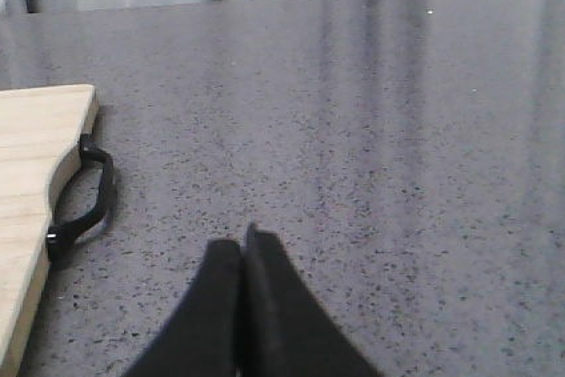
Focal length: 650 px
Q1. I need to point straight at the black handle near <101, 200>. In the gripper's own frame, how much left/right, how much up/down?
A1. Move 6.9cm to the left and 8.2cm down.

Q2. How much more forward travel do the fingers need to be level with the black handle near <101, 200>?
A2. Looks like 18.0cm.

